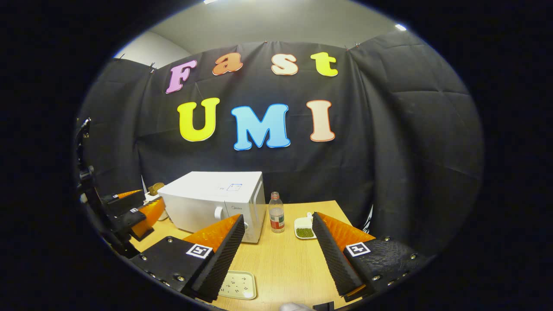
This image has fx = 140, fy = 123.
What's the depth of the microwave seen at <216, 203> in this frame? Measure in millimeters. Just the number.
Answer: 368
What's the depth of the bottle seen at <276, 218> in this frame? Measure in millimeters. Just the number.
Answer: 474
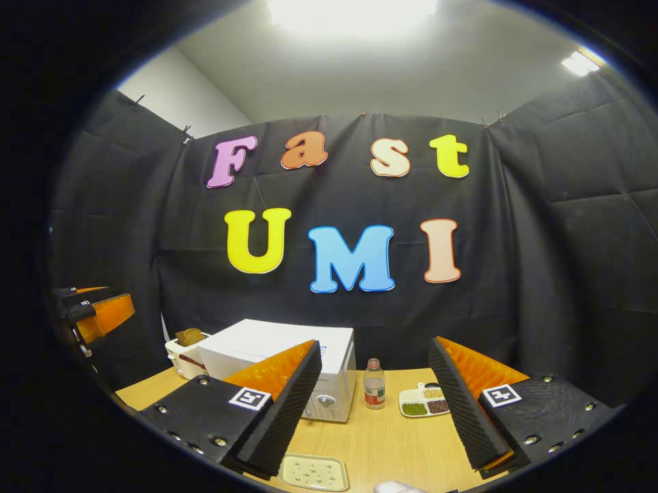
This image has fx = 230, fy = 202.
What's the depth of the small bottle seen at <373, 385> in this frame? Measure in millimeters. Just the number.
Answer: 444
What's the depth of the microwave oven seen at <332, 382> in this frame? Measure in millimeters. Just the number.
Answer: 381
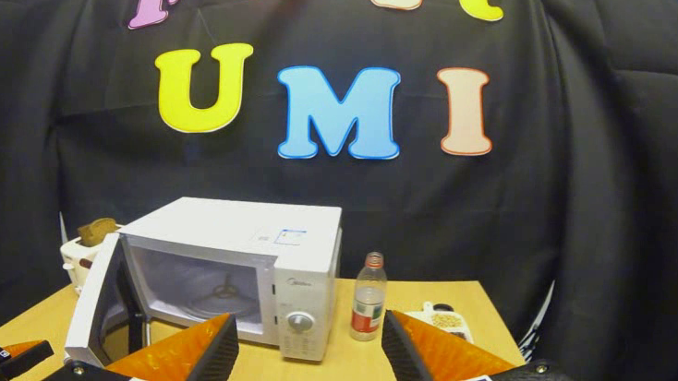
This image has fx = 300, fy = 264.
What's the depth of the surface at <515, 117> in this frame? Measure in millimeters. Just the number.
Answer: 758
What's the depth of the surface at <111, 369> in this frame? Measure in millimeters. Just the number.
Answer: 65
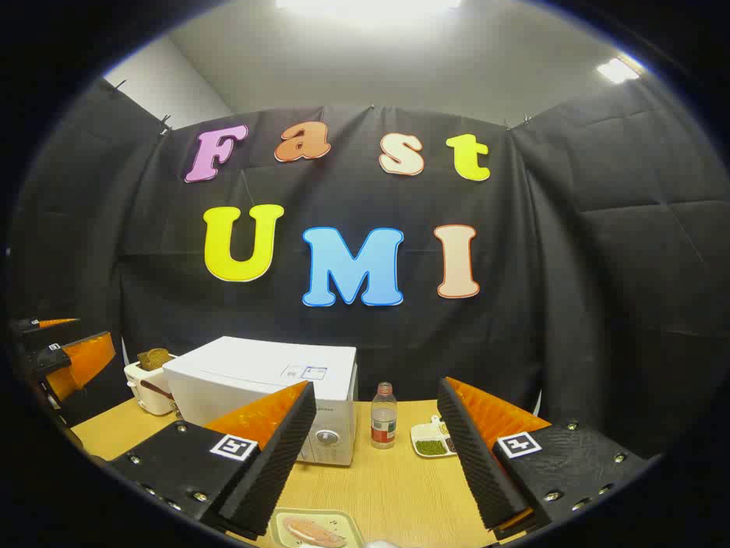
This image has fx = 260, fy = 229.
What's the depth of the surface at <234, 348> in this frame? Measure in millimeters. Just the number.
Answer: 525
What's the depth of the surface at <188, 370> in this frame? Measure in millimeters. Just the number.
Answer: 364
